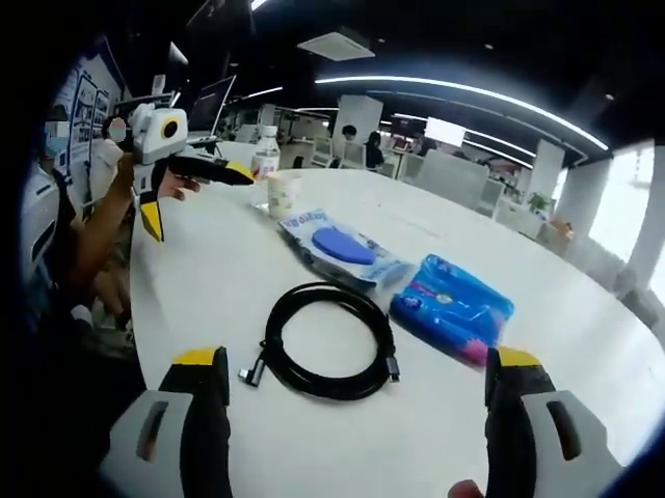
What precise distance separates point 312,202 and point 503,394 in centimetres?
52.7

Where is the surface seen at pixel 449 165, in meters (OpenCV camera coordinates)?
(0.643, -0.585, 1.283)

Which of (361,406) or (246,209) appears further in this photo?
(246,209)

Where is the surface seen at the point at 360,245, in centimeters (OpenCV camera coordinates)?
(1.2, -1.3, 35.4)

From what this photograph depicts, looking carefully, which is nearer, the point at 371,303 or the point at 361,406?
the point at 361,406

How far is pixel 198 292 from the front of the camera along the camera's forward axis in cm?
20.4

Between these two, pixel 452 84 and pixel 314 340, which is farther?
pixel 452 84

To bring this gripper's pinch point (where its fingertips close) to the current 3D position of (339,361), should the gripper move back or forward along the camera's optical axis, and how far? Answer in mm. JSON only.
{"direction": "forward", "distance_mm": 50}

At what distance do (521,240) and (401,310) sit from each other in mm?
809

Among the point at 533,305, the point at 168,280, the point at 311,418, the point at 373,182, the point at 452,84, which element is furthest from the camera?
the point at 452,84

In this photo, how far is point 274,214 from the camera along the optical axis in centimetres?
39.7

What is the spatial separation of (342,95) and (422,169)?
14.020ft

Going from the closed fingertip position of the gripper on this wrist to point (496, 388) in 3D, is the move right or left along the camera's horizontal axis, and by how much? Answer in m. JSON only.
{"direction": "right", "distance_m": 0.049}

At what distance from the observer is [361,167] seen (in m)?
3.135

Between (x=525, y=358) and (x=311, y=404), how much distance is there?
0.146 m

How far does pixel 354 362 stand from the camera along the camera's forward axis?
0.589 ft

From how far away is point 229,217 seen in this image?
37.7 centimetres

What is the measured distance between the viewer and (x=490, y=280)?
360mm

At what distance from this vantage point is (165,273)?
20.9cm

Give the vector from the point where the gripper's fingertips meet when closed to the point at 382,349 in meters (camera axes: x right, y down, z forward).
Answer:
(0.017, 0.033, 0.061)

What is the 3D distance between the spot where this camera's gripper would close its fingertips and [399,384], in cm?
7.6

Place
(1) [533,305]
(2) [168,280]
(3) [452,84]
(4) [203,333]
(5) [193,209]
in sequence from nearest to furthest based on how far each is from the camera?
(4) [203,333], (2) [168,280], (1) [533,305], (5) [193,209], (3) [452,84]

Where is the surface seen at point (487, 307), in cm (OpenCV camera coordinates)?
(15.0, 6.0, 20.6)

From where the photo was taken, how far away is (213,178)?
255mm

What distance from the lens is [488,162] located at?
4020 mm

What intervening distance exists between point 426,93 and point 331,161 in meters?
2.810

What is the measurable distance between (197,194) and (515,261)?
2.871 ft
